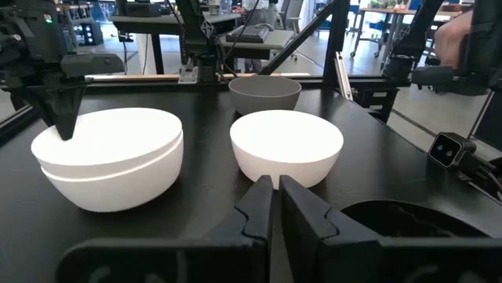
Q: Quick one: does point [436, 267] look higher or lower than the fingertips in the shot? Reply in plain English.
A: Point [436, 267] is lower in the shot.
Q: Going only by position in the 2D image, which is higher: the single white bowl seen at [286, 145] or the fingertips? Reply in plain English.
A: The single white bowl seen at [286, 145] is higher in the 2D image.
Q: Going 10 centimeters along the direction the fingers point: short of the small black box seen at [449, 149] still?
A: yes
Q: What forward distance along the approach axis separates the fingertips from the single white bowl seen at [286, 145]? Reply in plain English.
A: Measured along the approach axis, the fingertips are short of the single white bowl seen at [286, 145] by 30.1 centimeters.
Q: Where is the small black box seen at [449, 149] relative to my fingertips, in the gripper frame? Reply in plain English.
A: The fingertips will meet the small black box seen at [449, 149] after a gripper-frame move of 28.9 centimeters to the right, 8.4 centimeters down and 26.2 centimeters forward.
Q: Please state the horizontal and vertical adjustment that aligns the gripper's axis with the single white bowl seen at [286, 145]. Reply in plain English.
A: Aligning the claw with the single white bowl seen at [286, 145] in the tool frame takes 4.5 centimeters to the right and 9.2 centimeters down.
